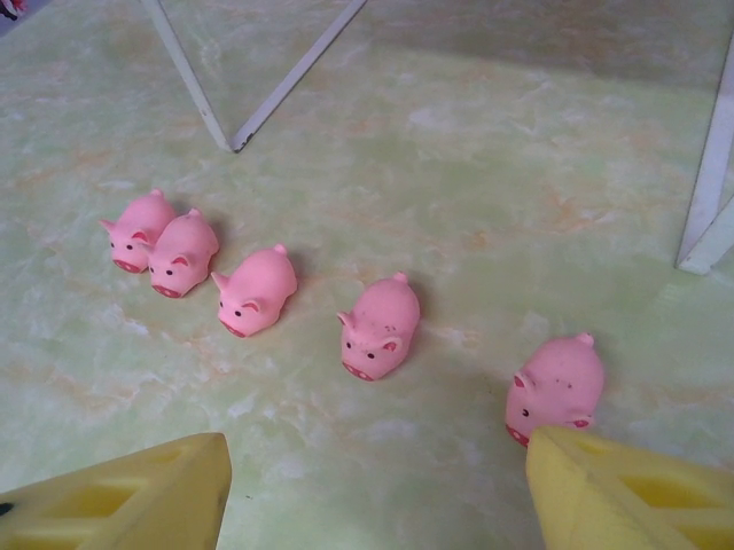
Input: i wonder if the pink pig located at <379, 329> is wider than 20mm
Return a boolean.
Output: true
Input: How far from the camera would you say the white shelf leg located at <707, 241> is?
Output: 190mm
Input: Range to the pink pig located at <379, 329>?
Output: 195mm
